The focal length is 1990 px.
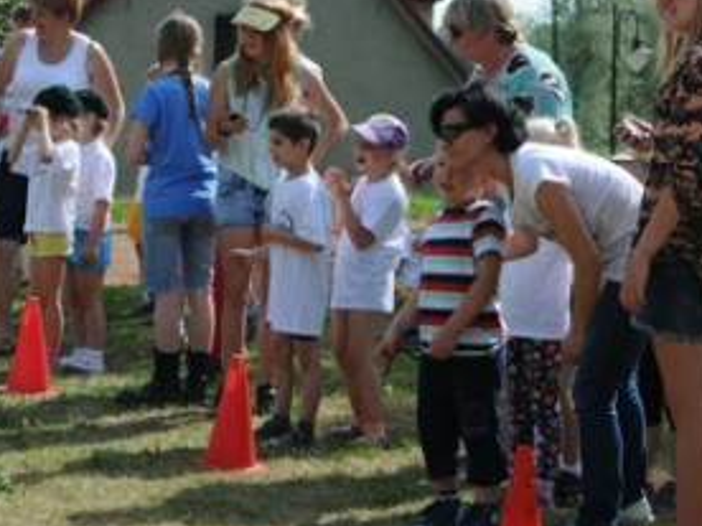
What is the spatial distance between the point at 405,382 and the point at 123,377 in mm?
1767

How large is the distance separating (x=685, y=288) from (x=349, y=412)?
4366mm

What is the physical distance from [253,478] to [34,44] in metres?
3.88

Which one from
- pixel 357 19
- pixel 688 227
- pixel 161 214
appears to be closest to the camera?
pixel 688 227

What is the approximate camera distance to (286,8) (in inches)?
403

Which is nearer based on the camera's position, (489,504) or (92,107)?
(489,504)

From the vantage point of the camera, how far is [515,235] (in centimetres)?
763

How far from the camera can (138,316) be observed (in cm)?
1477

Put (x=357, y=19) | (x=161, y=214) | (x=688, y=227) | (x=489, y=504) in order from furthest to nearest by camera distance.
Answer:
(x=357, y=19) → (x=161, y=214) → (x=489, y=504) → (x=688, y=227)

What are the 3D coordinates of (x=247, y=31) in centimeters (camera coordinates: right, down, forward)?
(-53, -120, 1031)

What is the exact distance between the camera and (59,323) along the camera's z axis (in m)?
12.1

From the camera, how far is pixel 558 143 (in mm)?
8337

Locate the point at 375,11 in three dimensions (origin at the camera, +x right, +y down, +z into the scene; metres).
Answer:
(0.59, -6.12, 48.49)

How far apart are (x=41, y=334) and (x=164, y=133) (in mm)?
1410

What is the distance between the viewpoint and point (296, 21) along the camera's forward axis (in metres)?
10.3

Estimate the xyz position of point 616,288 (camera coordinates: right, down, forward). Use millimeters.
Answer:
(1009, 97, 7543)

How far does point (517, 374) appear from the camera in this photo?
8.31 meters

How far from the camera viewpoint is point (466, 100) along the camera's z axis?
24.5 feet

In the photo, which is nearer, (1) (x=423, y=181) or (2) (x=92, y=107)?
(1) (x=423, y=181)

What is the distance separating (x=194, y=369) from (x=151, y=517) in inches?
103

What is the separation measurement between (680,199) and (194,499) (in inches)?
115

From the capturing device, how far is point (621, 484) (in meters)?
7.99

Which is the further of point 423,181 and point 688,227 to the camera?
point 423,181
